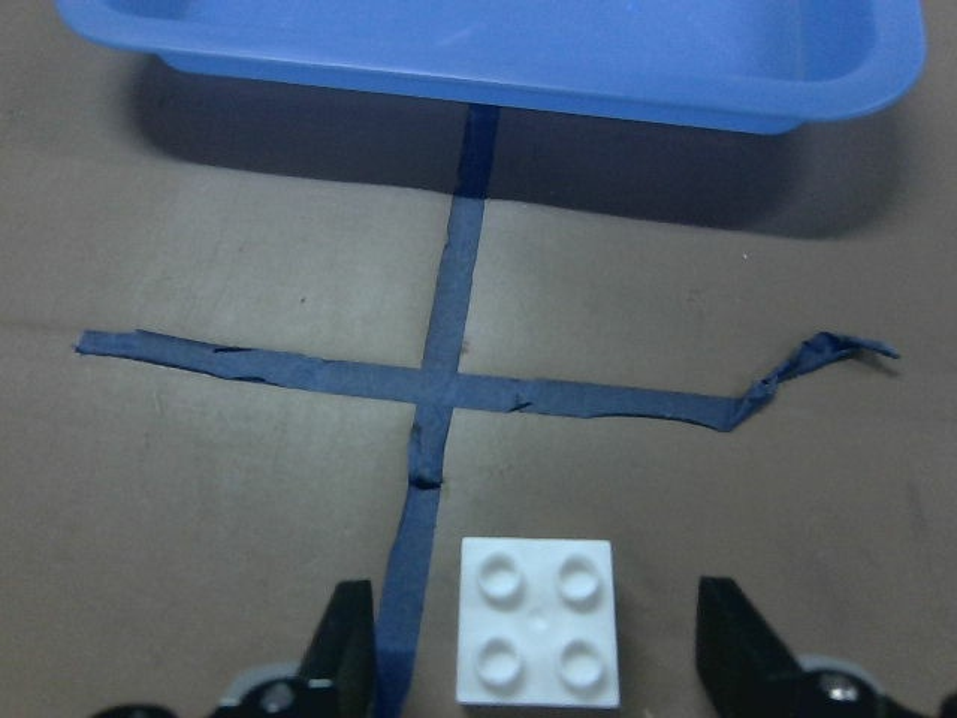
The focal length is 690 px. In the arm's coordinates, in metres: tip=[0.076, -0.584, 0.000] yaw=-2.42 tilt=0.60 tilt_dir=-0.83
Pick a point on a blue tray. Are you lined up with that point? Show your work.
Blue tray: pixel (796, 56)
Where the gripper would land if it went straight down: (534, 614)
Offset right in the image ≈ 0.097 m
Offset up in the image ≈ 0.176 m
Image right, in the arm's axes = (cos(yaw), sin(yaw)) = (cos(-2.42), sin(-2.42)) = (-0.751, -0.661)
Image up, in the arm's axes = (-sin(yaw), cos(yaw)) = (0.661, -0.751)
Move = offset right * image right + offset up * image up = 0.097 * (-0.751, -0.661) + 0.176 * (0.661, -0.751) = (0.043, -0.196) m
New position = tip + move = (0.076, -0.584) + (0.043, -0.196) = (0.119, -0.780) m
Distance to move = sqrt(0.043^2 + (-0.196)^2) = 0.201 m
Lined up (within 0.02 m)? 0.201 >= 0.02, so no
